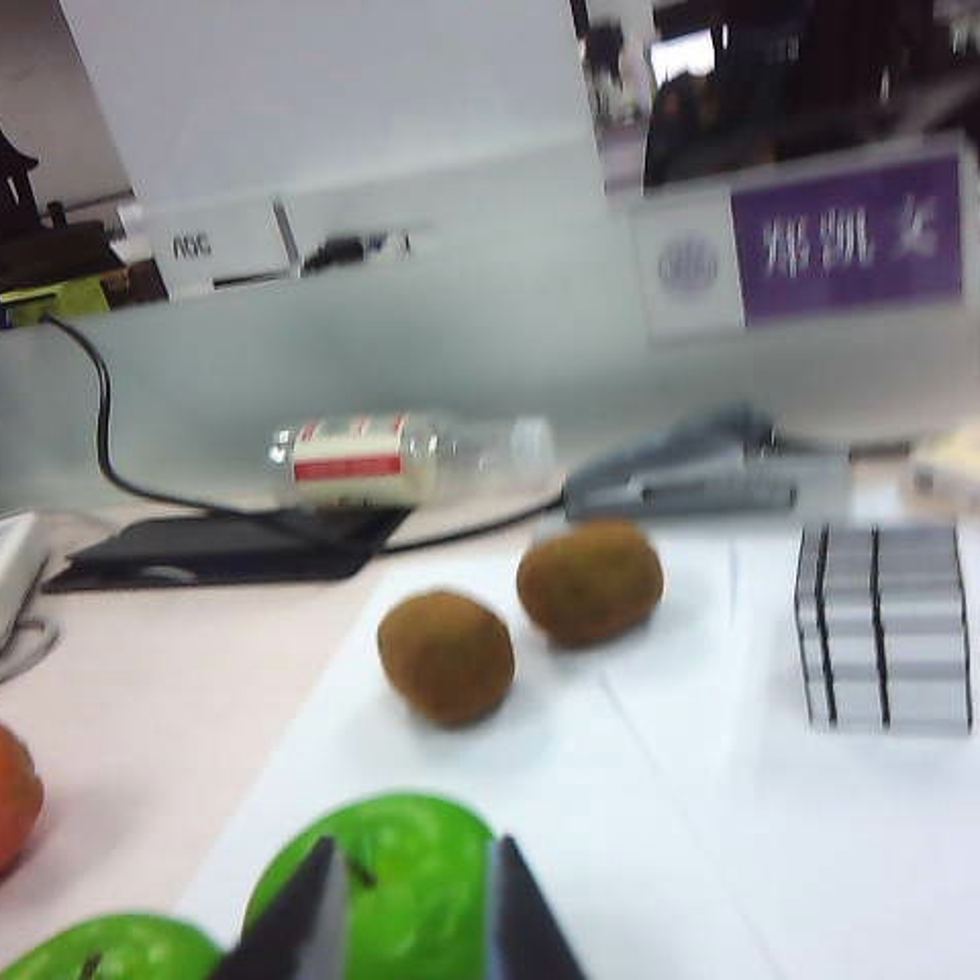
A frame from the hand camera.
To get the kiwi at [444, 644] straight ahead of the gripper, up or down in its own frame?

Shift down.

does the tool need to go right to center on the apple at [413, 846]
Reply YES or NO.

NO

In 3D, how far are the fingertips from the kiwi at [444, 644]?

30.9 centimetres, roughly.

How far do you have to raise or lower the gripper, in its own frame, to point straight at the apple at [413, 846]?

Shift 14.0 centimetres down.

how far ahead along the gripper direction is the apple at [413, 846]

About 10.7 centimetres.

